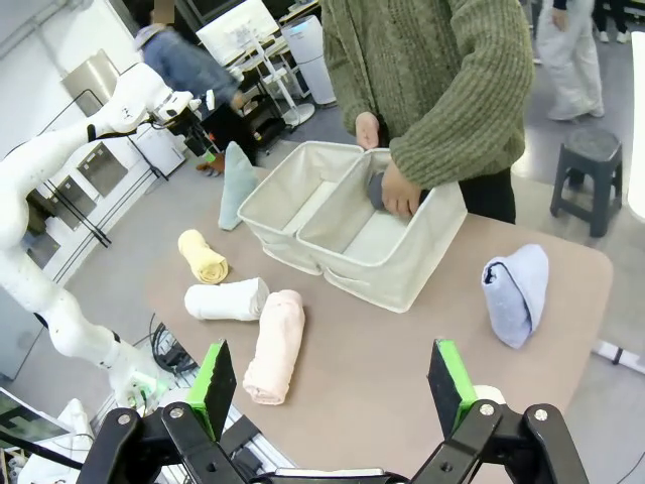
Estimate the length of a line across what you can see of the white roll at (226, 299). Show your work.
True size ~ 7.7 cm
Endpoints: (226, 284), (226, 319)
Size in pixels = 319 - 284 = 35 px
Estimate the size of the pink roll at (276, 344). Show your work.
True size ~ 22.9 cm
Endpoints: (261, 404), (291, 291)
Size in pixels = sqrt((291 - 261)**2 + (404 - 291)**2) = 117 px
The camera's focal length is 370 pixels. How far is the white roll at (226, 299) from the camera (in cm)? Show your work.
Distance from the camera = focal length * true size / size in pixels = 370 * 7.7 / 35 = 81.4 cm
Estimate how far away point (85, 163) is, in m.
3.463
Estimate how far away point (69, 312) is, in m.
0.764
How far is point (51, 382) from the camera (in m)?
2.577
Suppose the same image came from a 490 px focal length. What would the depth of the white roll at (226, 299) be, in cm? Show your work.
Distance from the camera = focal length * true size / size in pixels = 490 * 7.7 / 35 = 107.8 cm
